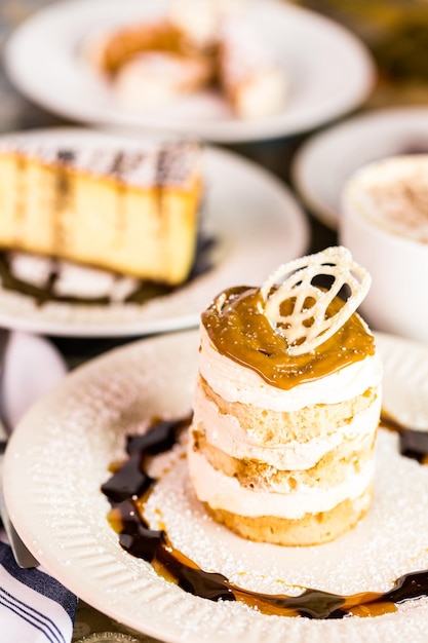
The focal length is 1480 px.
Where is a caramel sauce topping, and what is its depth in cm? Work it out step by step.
Pixel: (271, 348)
Edges: (201, 319), (372, 354)
Size in the image = √((372 - 201)² + (354 - 319)²) = 175 px
True size ≈ 6.0 cm
Depth = focal length × true size / size in the image = 1480 × 6.0 / 175 = 50.7 cm
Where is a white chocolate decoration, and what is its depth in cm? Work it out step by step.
Pixel: (312, 297)
Edges: (275, 332), (353, 261)
Size in the image = √((353 - 275)² + (332 - 261)²) = 105 px
True size ≈ 3.7 cm
Depth = focal length × true size / size in the image = 1480 × 3.7 / 105 = 52.2 cm
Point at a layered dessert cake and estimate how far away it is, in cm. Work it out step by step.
Pixel: (288, 405)
Edges: (274, 542), (305, 257)
Size in the image = √((305 - 274)² + (542 - 257)²) = 287 px
True size ≈ 10.1 cm
Depth = focal length × true size / size in the image = 1480 × 10.1 / 287 = 52.1 cm
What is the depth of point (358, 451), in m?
0.528
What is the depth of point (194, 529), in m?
0.537
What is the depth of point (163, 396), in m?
0.605
